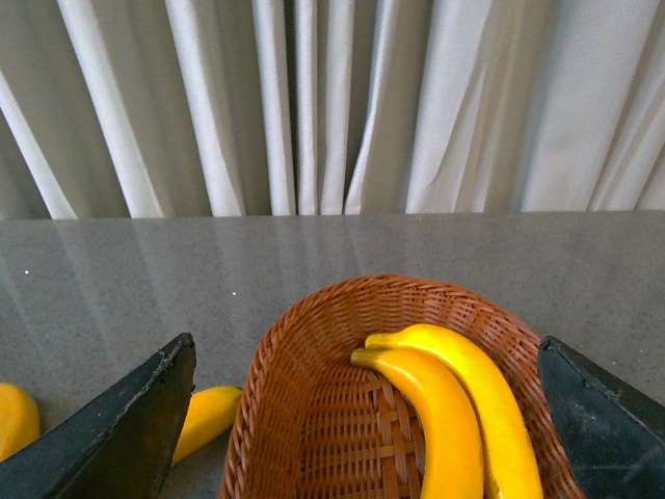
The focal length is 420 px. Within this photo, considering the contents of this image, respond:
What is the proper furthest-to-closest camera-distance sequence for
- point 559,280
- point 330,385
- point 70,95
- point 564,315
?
point 70,95
point 559,280
point 564,315
point 330,385

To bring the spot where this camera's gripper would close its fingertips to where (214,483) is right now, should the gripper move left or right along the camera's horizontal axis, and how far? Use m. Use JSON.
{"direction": "left", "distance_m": 0.097}

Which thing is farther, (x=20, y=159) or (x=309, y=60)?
(x=20, y=159)

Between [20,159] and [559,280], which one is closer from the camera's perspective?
[559,280]

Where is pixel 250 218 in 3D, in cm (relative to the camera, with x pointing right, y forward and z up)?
(-13.4, 68.0, 5.9)

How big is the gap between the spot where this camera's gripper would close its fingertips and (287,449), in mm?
245

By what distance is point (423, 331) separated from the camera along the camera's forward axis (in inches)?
14.93

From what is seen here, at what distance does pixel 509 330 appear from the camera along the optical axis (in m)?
0.355

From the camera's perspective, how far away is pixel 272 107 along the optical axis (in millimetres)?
580

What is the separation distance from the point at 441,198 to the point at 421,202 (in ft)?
0.105

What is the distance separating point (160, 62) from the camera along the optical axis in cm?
58.2

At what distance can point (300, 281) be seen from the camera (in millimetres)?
530

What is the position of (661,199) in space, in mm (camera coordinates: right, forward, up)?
(542, 676, 92)

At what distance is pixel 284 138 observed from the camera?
60.8cm

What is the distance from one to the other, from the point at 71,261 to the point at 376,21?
0.526 meters

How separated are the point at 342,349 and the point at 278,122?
1.144 feet

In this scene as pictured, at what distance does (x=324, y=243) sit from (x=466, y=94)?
11.06 inches

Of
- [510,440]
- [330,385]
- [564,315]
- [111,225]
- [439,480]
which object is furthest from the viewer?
[111,225]

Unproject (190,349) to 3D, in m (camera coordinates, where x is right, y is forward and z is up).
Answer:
(-0.033, 0.097, -0.022)

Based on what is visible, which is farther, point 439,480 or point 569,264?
point 569,264

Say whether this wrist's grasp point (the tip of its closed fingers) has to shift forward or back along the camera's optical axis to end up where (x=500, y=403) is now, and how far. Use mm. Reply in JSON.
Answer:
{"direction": "forward", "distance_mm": 201}

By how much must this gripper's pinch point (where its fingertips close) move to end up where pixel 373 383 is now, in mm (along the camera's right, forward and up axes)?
(29, 268, -92)

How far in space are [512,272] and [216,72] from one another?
48.0 cm

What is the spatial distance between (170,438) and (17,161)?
0.745 metres

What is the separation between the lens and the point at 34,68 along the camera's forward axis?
0.569m

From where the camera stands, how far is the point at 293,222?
667mm

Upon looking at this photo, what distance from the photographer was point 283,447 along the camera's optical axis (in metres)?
0.304
